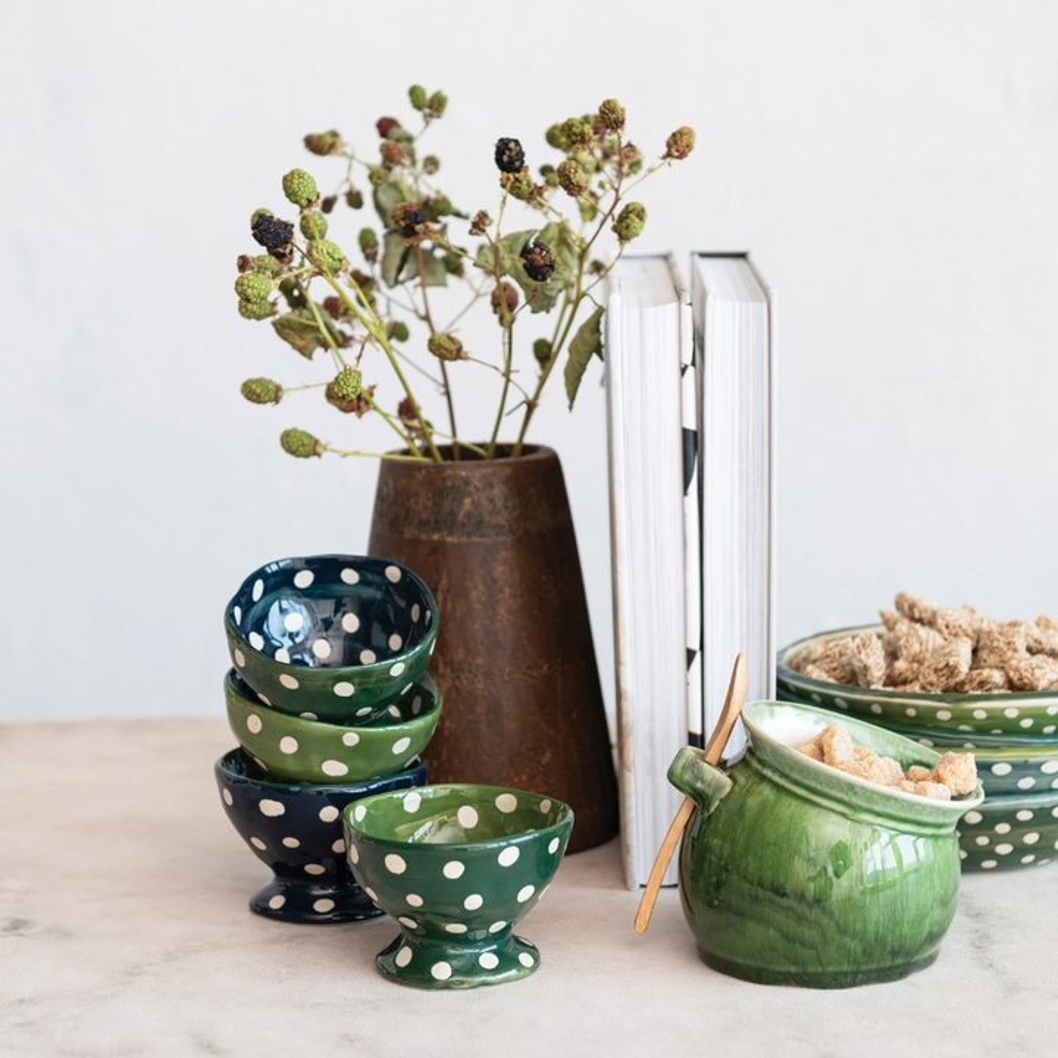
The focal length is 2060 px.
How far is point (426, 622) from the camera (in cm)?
86.3
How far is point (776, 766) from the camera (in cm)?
77.2
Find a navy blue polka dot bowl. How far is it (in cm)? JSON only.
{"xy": [301, 839], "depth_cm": 82.5}
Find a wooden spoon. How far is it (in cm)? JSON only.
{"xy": [689, 804], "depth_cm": 80.7}
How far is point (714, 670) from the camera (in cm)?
87.1
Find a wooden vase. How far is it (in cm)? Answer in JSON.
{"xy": [504, 626], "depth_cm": 91.2}
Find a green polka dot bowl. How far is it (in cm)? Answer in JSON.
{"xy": [457, 879], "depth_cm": 75.2}
